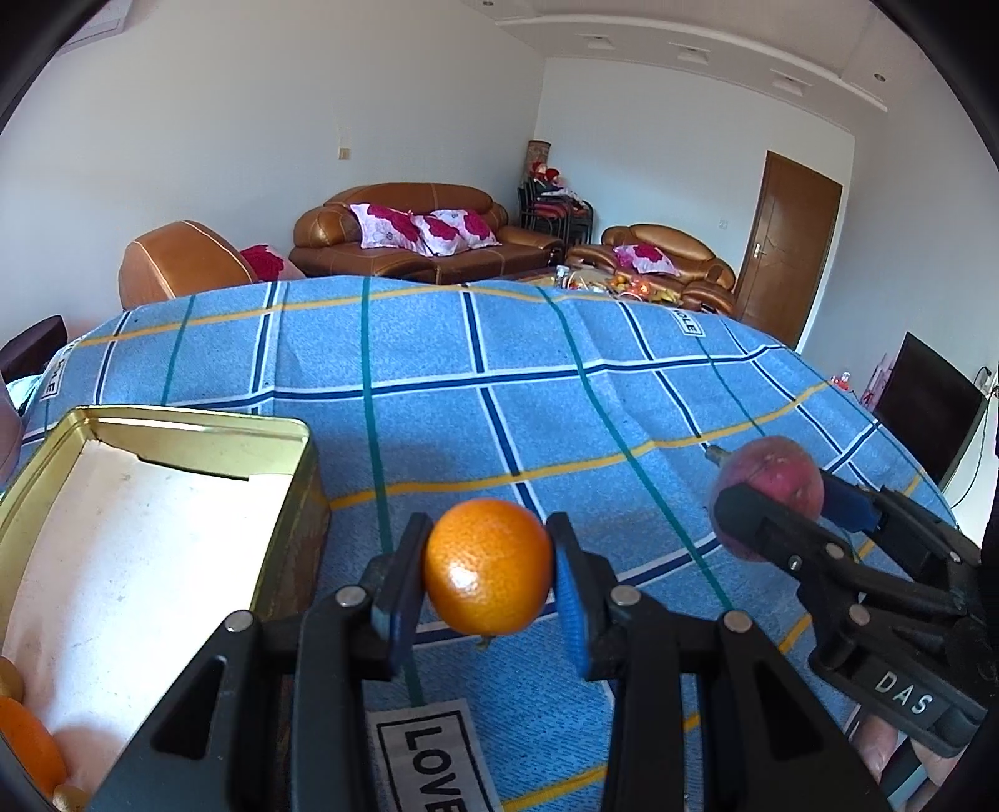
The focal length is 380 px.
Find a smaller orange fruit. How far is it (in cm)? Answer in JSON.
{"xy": [487, 559], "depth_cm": 8.9}
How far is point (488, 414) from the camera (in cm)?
24.1
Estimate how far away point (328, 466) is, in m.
0.195
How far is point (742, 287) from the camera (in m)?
3.097
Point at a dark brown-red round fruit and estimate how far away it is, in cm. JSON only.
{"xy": [775, 466], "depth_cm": 10.6}
